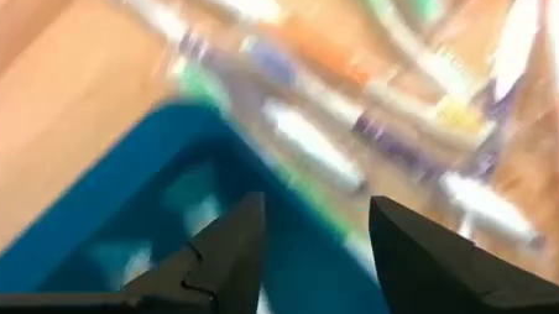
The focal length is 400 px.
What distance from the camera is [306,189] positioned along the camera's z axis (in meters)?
0.194

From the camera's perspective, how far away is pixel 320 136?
0.193 m

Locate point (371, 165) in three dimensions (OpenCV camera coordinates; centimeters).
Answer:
(4.6, 0.4, 19.8)

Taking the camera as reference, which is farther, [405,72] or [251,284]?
[405,72]

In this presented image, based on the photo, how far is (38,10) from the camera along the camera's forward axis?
18.4 centimetres

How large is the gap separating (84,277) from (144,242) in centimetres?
3.2

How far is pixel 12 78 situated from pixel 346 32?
0.528ft

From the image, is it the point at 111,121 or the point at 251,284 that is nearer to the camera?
the point at 251,284

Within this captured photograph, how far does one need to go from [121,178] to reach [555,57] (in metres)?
0.230

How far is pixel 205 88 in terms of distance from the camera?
18.6cm

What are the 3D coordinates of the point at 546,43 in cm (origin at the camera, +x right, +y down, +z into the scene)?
(14.0, -6.0, 20.6)

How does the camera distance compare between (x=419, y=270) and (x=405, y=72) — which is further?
(x=405, y=72)

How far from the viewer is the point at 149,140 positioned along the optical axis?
0.622 feet

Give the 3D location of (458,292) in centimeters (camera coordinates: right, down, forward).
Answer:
(2.8, 2.1, 6.4)

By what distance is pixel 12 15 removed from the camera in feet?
0.602

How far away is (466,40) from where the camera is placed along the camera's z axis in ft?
0.663

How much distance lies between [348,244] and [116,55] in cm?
14.4

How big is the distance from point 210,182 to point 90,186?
56mm

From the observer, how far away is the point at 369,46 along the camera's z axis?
0.198 meters

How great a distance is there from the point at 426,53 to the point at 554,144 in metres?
0.086

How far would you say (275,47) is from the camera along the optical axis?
189 millimetres
